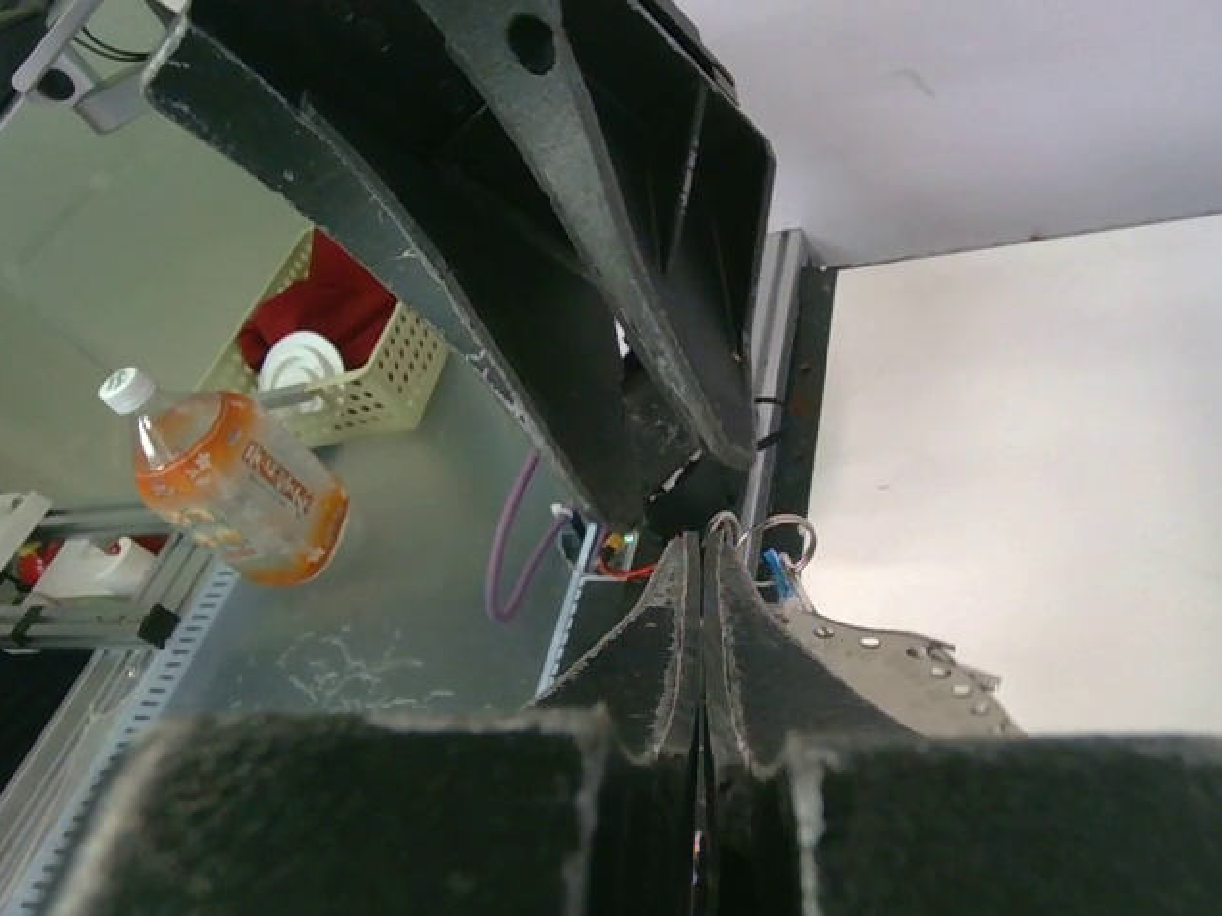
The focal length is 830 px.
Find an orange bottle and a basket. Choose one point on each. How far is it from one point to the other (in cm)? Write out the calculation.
Orange bottle: pixel (237, 482), depth: about 59.3 cm
Basket: pixel (372, 399), depth: about 72.2 cm
Gap across the image: about 8.3 cm
Depth gap = 72.2 - 59.3 = 12.9 cm
Total distance = sqrt(gap across the image^2 + depth gap^2) = sqrt(8.3^2 + 12.9^2) = 15.3 cm
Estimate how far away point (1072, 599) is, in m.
0.460
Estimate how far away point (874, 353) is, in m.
0.630
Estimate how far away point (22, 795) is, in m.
0.631
